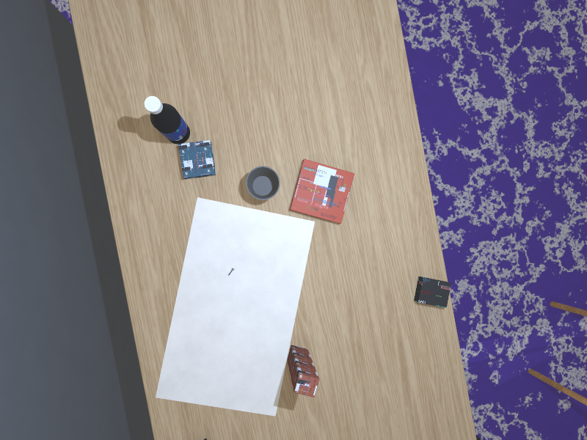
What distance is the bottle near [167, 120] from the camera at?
That's 0.781 metres.
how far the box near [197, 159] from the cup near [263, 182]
Looks like 0.172 metres.
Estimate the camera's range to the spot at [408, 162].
Its depth is about 1.003 metres.
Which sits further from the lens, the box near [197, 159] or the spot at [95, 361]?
The spot at [95, 361] is more distant.
